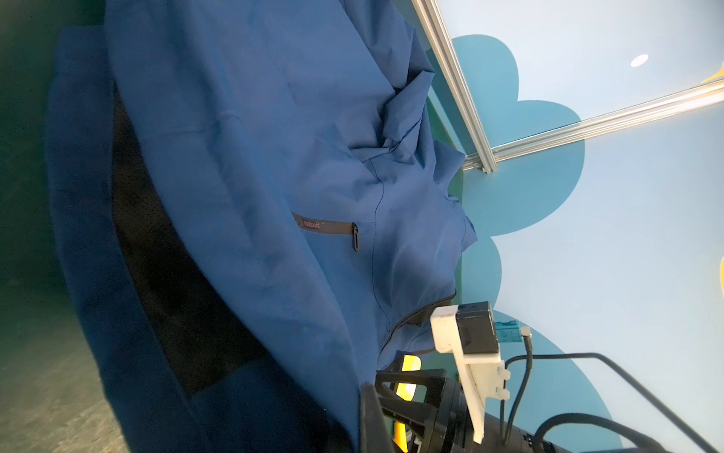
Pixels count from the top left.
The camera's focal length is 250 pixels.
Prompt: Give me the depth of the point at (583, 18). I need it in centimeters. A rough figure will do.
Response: approximately 47 cm

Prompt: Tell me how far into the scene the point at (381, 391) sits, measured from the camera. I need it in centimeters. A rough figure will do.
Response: approximately 29 cm

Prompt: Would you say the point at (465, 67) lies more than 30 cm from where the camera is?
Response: yes

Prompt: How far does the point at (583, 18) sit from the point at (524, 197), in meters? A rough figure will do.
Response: approximately 0.38 m

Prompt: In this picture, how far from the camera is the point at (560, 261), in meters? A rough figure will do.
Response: approximately 0.66 m

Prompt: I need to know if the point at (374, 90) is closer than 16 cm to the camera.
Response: no

